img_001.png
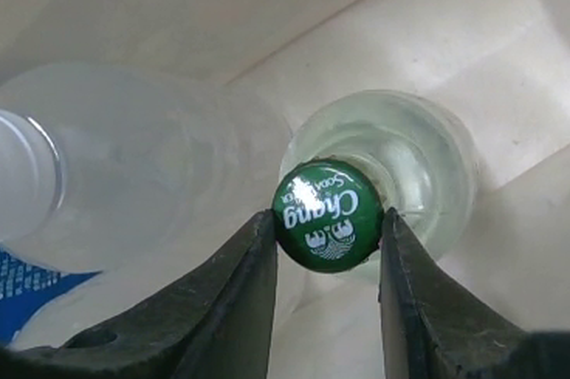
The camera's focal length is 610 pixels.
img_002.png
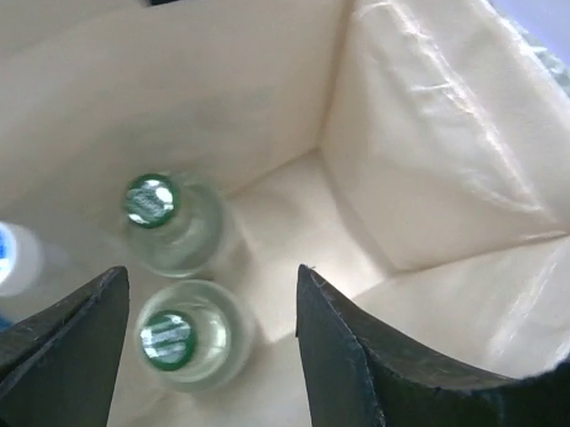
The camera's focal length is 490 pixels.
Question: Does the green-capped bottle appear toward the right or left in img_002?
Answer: Left.

